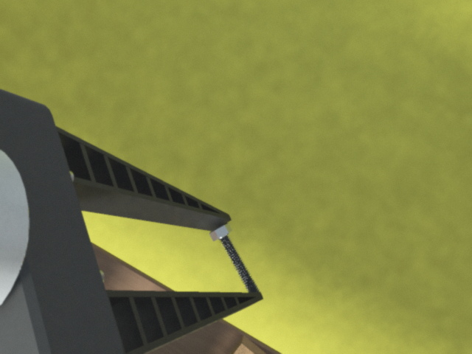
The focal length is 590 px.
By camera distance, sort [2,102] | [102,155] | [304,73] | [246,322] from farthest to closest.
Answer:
[304,73] > [246,322] > [102,155] > [2,102]

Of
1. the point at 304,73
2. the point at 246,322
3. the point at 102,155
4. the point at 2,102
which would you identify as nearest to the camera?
the point at 2,102

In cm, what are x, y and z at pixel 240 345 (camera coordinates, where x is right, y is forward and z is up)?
(0.5, 56.1, -15.9)

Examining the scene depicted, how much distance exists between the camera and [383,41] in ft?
5.158

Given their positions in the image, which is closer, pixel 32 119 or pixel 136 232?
pixel 32 119

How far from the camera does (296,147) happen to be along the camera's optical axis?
1.536 metres

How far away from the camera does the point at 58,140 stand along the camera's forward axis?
186 mm

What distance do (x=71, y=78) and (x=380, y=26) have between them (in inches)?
32.82

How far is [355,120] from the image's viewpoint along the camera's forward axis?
154.1cm

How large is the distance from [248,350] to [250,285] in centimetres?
29.8

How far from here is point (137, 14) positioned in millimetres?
1610

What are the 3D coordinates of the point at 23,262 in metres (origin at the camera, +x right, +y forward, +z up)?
(-0.053, 0.148, -0.021)

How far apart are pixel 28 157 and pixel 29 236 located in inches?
1.06

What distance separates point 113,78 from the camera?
5.197 ft

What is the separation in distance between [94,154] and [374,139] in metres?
1.379

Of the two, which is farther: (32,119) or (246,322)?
(246,322)

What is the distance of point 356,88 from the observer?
61.22 inches

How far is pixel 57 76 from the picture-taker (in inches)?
62.63

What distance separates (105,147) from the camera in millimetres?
1555

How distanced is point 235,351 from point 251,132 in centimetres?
102.7

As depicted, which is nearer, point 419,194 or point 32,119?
point 32,119

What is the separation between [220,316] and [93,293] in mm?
80

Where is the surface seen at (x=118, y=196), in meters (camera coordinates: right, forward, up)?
(-0.043, 0.217, -0.007)
